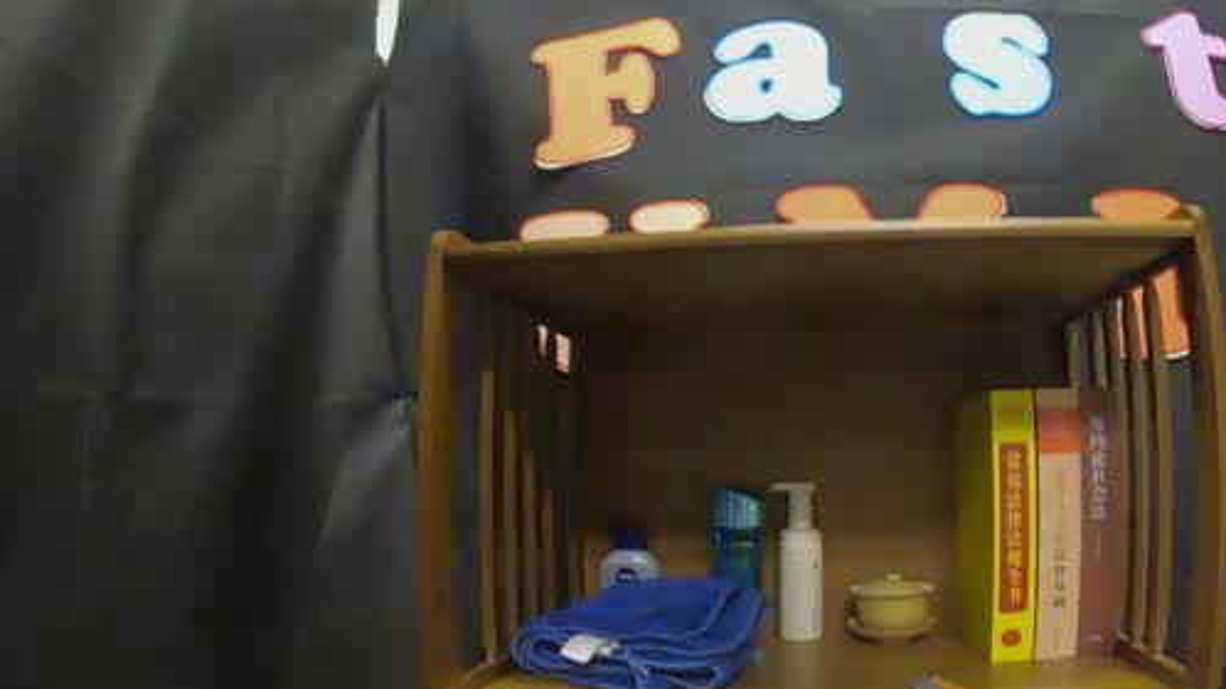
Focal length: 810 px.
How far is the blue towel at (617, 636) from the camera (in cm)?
71.4
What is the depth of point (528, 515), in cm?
78.7
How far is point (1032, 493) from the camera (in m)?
0.713
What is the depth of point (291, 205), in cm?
120.8
